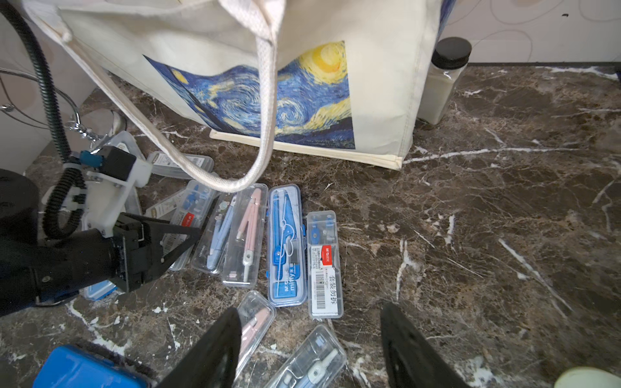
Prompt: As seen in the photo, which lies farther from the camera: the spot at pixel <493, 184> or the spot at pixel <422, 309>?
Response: The spot at pixel <493, 184>

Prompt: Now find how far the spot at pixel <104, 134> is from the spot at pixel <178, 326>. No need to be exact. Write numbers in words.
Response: Four hundred twenty-three millimetres

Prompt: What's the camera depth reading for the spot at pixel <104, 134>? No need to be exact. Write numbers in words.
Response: Four hundred sixty-four millimetres

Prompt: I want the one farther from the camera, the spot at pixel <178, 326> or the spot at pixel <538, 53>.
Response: The spot at pixel <538, 53>

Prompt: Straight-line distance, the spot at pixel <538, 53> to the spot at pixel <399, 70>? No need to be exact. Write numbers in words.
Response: Four hundred eight millimetres

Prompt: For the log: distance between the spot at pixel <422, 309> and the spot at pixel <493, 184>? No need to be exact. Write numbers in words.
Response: One hundred eighty-seven millimetres

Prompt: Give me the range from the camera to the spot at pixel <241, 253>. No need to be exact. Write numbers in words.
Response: Two hundred ninety-seven millimetres

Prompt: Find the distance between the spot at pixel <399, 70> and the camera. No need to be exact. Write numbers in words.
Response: One hundred eighty-three millimetres

